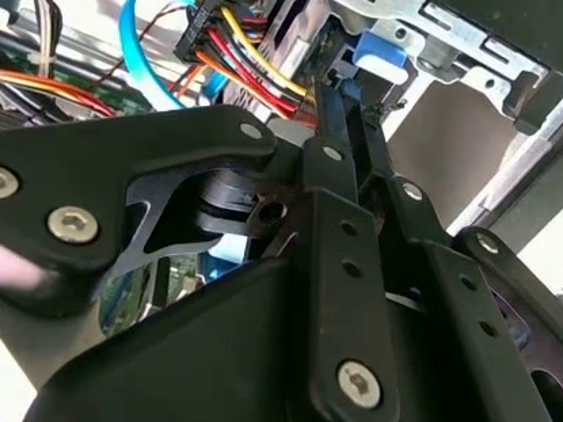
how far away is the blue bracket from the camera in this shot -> Maybe 6.3 inches.
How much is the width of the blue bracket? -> Close to 0.4 inches.
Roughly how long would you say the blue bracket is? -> close to 0.7 inches
